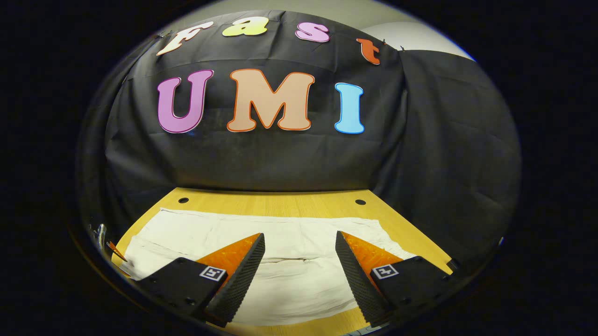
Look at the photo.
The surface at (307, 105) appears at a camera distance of 58 centimeters.
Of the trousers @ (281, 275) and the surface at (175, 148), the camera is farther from the surface at (175, 148).
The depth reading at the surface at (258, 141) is 58 centimeters.
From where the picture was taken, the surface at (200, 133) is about 49 centimeters away.
